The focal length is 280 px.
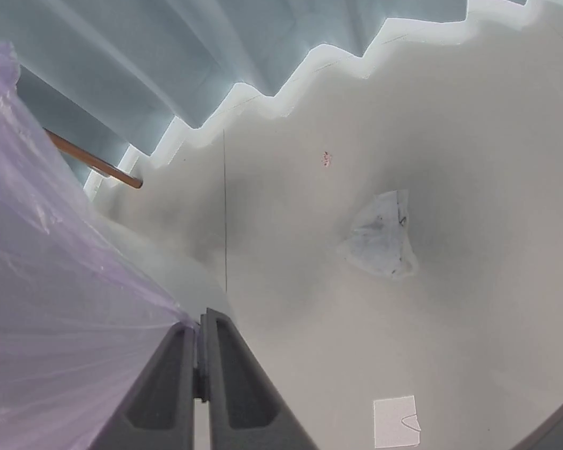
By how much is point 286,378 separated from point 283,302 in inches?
4.77

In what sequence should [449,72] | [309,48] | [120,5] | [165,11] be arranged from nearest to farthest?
[120,5]
[165,11]
[449,72]
[309,48]

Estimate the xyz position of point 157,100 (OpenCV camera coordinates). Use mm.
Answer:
(-317, -331, 627)

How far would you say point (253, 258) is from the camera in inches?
20.05

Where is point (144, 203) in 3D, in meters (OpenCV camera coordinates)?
(-0.367, -0.051, 0.679)

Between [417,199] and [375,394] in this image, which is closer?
[375,394]

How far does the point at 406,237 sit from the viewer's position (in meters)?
0.381

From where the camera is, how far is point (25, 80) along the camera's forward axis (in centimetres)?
40.6

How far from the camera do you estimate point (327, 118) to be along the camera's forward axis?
1.800 ft

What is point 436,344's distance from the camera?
0.363 meters

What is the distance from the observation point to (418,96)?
48.4 cm

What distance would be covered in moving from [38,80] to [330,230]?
746 mm

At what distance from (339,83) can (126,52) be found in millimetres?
452

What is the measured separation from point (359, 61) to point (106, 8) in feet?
1.768

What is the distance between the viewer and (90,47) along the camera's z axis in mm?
421

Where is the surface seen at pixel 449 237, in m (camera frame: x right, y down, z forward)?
(0.252, 0.024, 0.401)

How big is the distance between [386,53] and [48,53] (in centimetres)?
74.2

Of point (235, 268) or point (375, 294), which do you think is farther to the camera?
point (235, 268)

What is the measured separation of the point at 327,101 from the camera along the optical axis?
56.2 centimetres

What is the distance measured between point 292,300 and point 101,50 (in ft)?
2.150

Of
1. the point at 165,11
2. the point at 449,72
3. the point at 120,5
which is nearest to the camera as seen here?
the point at 120,5

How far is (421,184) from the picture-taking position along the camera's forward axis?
440 millimetres

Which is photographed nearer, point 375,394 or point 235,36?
point 375,394
